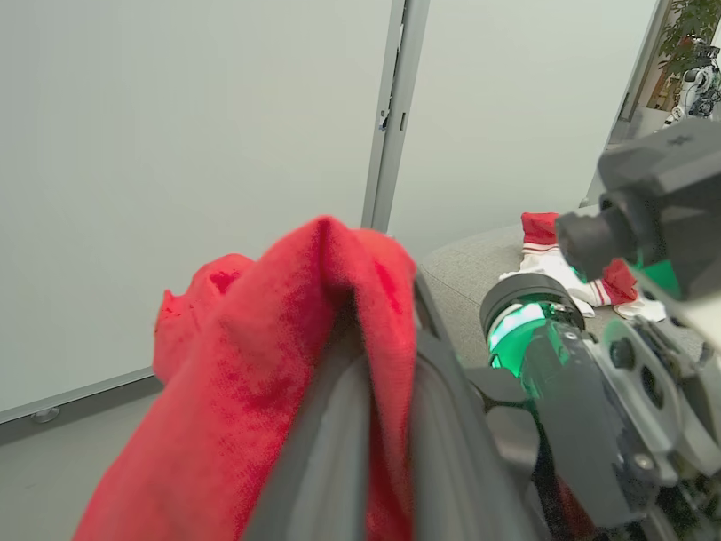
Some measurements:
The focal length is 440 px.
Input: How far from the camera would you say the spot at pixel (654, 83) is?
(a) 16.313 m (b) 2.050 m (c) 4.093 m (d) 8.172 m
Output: (c) 4.093 m
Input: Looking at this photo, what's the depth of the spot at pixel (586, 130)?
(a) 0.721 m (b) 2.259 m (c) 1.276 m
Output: (c) 1.276 m
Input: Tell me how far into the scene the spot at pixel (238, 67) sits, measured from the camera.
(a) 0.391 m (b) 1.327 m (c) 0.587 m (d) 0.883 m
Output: (c) 0.587 m
